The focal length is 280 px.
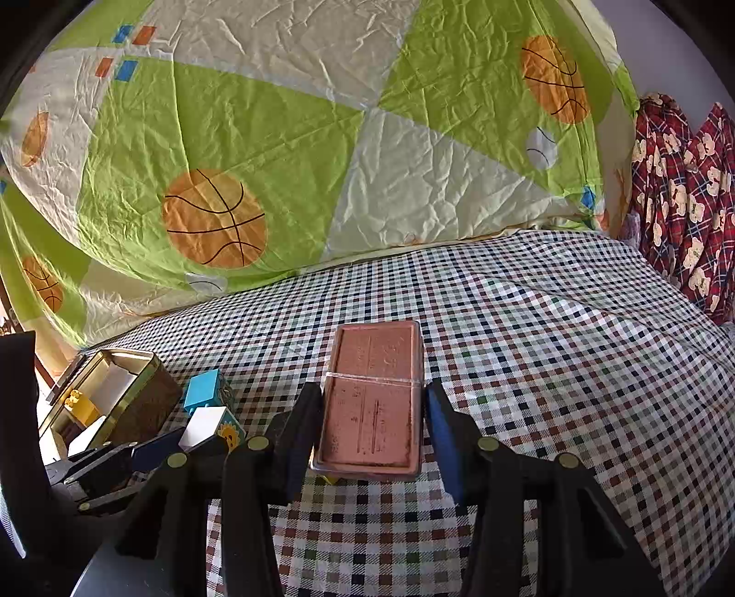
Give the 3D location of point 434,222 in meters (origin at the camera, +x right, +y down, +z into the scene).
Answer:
(0.087, -0.129, 0.367)

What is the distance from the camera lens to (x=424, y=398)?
0.113 m

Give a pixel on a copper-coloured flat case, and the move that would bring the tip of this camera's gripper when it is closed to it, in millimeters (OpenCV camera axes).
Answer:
(373, 400), offset (0, -2, -17)

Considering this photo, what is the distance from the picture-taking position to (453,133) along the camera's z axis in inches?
11.87

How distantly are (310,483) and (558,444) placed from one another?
0.512 ft

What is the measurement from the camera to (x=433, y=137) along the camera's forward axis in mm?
304

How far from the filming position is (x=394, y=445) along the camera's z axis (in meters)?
0.099

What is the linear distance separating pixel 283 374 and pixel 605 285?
36.1cm

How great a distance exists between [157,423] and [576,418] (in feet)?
1.145

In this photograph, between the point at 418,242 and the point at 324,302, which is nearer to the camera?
the point at 324,302

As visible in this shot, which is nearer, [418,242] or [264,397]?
[264,397]

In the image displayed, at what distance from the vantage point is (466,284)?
0.988ft

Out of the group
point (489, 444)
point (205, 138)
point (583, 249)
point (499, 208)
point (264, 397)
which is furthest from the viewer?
point (499, 208)

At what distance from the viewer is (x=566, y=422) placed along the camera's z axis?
141 mm

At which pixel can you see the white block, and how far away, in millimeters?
[205, 425], 163 millimeters

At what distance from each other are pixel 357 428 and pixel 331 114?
1.116 feet

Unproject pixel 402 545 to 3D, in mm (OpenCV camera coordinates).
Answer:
(16, 118, 109)

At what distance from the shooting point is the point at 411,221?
1.202ft

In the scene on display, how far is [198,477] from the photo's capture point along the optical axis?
0.063 m
